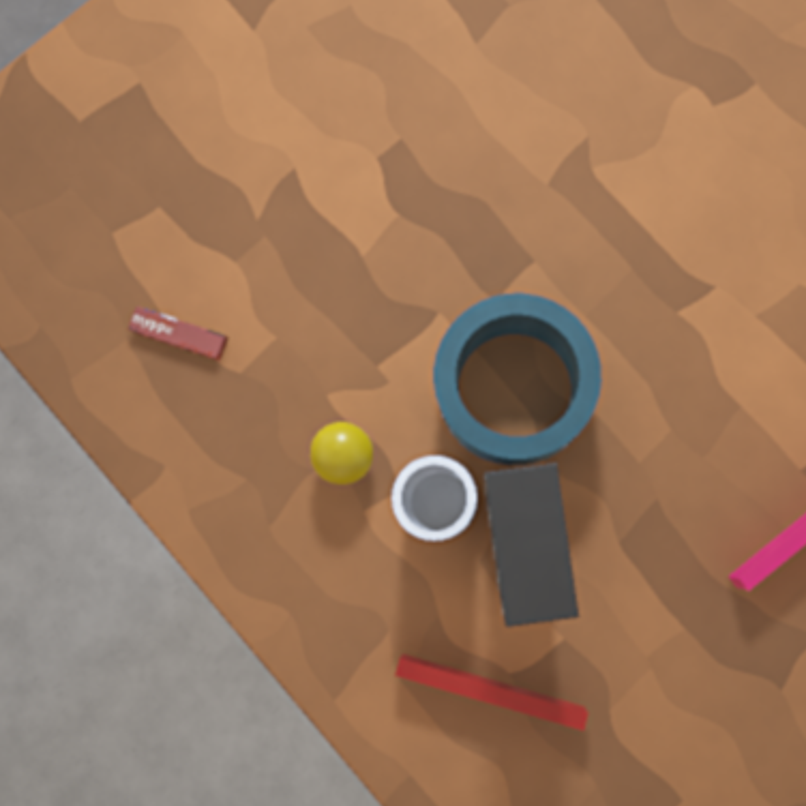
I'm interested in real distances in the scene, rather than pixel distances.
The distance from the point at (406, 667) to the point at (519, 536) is 167mm.
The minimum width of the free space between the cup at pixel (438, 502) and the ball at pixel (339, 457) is 26mm.
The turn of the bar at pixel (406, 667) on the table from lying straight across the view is 16°.
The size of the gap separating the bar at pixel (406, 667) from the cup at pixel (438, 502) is 77mm.
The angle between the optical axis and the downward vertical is 12°.
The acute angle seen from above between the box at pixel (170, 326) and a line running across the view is 19°.
